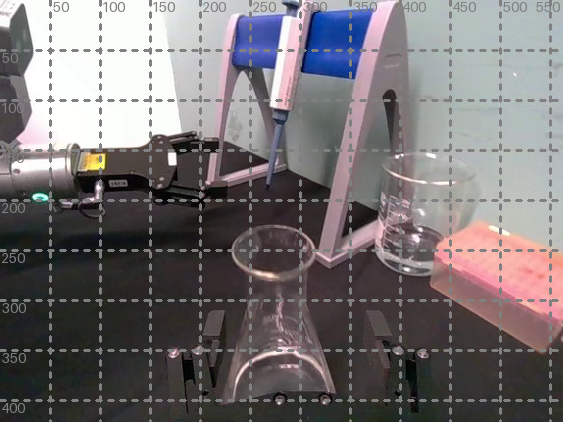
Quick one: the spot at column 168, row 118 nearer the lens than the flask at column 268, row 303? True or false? False
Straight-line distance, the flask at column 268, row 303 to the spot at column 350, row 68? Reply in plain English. A string stretched from the flask at column 268, row 303 to the spot at column 350, row 68 would measure 27.9 centimeters.
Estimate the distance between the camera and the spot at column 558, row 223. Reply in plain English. Measured from the camera, the spot at column 558, row 223 is 34.2 centimeters away.
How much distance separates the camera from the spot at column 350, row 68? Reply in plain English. Along the camera's viewing axis, the spot at column 350, row 68 is 36.2 centimeters out.
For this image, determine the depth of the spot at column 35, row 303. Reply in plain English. From the lens, the spot at column 35, row 303 is about 36.1 centimeters away.
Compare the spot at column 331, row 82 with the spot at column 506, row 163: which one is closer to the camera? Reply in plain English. Between the spot at column 331, row 82 and the spot at column 506, row 163, the one more in the foreground is the spot at column 506, row 163.
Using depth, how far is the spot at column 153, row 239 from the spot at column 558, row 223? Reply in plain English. The Euclidean distance from the spot at column 153, row 239 to the spot at column 558, row 223 measures 46.6 centimeters.
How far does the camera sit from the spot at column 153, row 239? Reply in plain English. The camera depth at the spot at column 153, row 239 is 46.8 centimeters.
